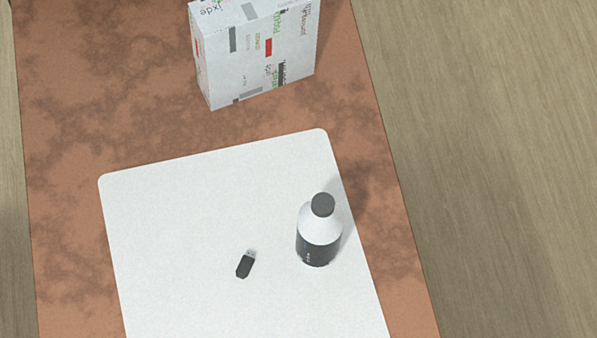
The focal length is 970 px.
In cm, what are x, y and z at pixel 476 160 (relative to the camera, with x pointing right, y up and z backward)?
(42.7, 2.1, -232.1)

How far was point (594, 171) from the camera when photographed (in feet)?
7.604

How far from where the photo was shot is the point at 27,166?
140.3 cm

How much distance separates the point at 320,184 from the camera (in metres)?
1.404

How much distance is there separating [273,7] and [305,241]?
1.043 ft

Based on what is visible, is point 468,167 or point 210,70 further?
point 468,167

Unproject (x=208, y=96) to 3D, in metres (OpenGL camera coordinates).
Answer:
(-0.134, 0.107, -1.428)

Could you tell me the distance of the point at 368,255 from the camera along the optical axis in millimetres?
1359

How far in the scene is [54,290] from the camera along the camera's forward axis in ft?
4.335

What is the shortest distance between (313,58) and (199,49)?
18.9cm

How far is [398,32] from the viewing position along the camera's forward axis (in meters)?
2.478

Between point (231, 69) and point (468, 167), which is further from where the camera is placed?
point (468, 167)

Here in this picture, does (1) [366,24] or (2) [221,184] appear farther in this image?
(1) [366,24]

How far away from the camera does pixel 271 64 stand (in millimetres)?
1409

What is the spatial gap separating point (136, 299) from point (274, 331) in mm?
193

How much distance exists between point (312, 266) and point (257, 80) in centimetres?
29.5

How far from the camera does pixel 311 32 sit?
1379 mm
